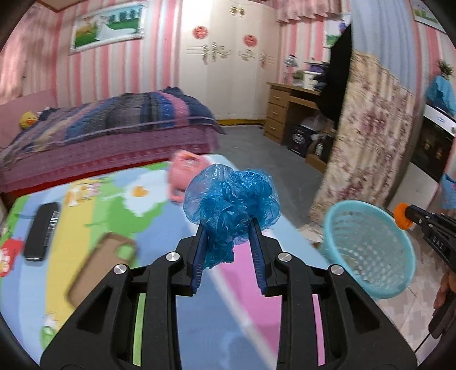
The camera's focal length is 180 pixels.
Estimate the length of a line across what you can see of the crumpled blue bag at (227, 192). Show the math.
Actual size ~ 5.8 cm
Endpoints: (217, 163), (243, 239)
Size in the image = sqrt((243 - 217)**2 + (239 - 163)**2) = 80 px
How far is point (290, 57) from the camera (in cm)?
166.9
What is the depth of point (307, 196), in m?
1.209
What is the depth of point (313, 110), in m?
1.760
